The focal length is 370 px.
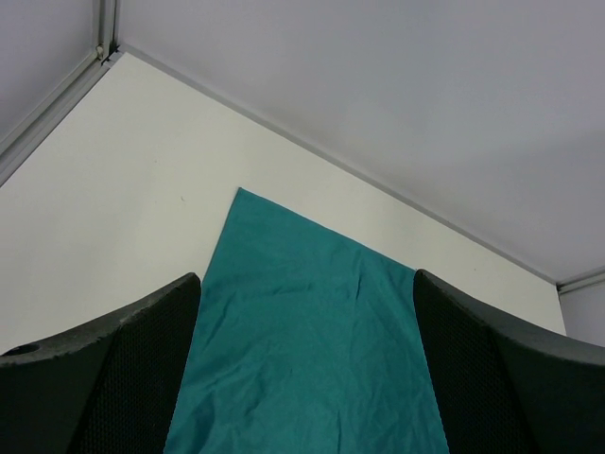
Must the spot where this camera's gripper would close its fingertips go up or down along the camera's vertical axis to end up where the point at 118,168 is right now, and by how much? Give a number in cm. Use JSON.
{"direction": "up", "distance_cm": 10.5}

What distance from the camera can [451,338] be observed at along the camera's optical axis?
4.27 inches

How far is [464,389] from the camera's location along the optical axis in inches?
3.90

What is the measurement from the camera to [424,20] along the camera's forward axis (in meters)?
0.523

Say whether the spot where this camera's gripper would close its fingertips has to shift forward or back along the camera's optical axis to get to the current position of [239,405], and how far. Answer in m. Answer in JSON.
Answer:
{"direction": "forward", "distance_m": 0.317}

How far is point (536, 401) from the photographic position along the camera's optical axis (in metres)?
0.067

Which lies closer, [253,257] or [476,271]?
[253,257]

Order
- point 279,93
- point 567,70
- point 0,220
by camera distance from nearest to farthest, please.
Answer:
point 0,220
point 567,70
point 279,93

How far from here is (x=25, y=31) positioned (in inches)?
17.07

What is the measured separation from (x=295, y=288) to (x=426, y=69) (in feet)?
1.315

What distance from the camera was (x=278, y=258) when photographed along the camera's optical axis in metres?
0.590

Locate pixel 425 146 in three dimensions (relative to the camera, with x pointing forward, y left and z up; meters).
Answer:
(0.703, -0.224, 0.157)

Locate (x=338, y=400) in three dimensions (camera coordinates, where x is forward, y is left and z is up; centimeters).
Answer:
(53.0, -4.5, -24.7)

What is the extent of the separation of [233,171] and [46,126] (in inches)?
10.58

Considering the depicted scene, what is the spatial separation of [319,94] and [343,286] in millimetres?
337

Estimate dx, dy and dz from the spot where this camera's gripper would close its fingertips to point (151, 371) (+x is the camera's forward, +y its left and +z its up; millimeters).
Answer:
(-46, 42, -21)

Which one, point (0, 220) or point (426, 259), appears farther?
point (426, 259)

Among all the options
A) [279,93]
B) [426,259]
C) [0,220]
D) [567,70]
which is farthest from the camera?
[426,259]

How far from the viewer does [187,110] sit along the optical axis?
2.089 ft

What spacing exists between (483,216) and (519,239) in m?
0.126

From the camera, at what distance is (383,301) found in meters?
0.649

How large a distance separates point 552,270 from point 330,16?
828mm

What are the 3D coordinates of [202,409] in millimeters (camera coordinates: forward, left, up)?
(445, 127, -218)

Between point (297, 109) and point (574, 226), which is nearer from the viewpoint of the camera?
point (297, 109)

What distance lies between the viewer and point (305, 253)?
61.9cm

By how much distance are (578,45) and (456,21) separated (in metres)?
0.173

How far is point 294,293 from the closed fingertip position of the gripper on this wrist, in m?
0.434
